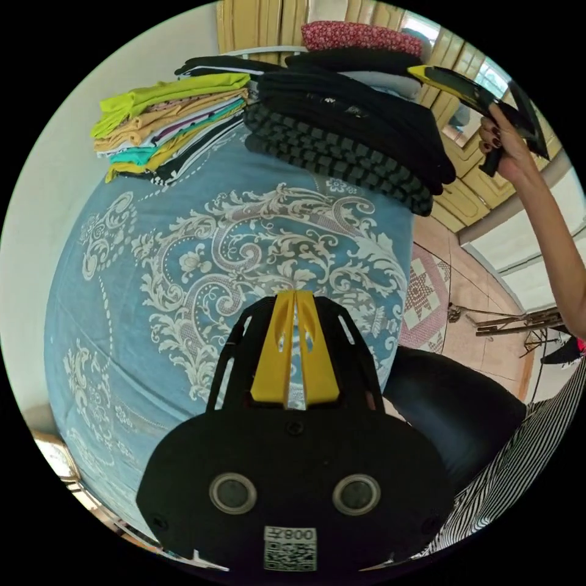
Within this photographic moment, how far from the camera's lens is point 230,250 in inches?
11.82

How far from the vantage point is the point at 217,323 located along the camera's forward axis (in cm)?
27.8

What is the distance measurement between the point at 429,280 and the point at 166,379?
1.529 metres

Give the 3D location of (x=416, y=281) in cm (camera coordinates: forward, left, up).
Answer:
(104.6, -87.0, 12.6)

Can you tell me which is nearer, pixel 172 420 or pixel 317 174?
pixel 172 420

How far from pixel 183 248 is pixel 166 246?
4.8 centimetres

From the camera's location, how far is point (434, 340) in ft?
3.215

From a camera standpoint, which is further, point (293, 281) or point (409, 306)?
point (409, 306)

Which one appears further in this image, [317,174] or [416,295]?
[416,295]

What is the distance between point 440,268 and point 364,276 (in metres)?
1.339

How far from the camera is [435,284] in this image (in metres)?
1.061

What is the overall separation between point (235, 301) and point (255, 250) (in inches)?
3.87

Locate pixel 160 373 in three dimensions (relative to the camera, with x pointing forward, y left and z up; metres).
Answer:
(0.253, 0.262, -0.146)

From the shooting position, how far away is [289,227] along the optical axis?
0.313 metres

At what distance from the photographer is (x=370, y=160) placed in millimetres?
267

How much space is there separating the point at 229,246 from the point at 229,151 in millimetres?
320

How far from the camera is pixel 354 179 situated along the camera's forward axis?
1.057 feet

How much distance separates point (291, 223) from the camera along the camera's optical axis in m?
0.314

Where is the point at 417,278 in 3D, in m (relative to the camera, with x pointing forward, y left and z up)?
(1.050, -0.887, 0.144)

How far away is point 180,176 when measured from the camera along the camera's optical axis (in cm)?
33.0

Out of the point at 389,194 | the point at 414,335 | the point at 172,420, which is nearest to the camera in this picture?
the point at 172,420

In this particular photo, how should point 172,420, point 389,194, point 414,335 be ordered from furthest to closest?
point 414,335
point 389,194
point 172,420
